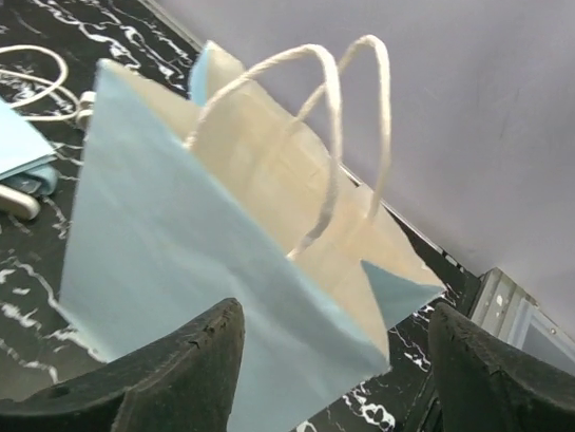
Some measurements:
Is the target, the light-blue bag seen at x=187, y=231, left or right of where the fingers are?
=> Should be left.
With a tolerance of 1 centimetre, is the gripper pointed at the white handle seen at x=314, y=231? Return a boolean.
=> False
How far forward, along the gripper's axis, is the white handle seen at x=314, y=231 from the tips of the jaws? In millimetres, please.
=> It's 55 millimetres.
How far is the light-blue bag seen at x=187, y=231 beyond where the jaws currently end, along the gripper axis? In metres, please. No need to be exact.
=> About 0.09 metres along the axis.
